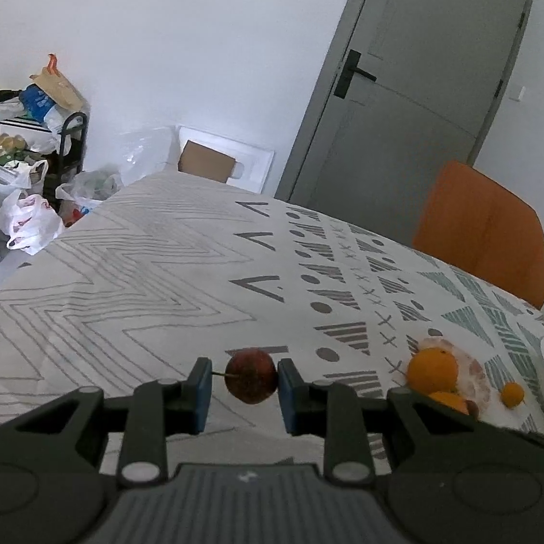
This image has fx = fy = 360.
1. dist the small dark red fruit located at (251,376) to the rack located at (75,146)? Answer in a sentence.
I get 178.2 cm.
2. the small dark red fruit located at (251,376) broader than 1.1 cm
Yes.
3. Do you think the rack located at (75,146) or the small dark red fruit located at (251,376) is closer to the camera? Reply in plain English.
The small dark red fruit, by the look of it.
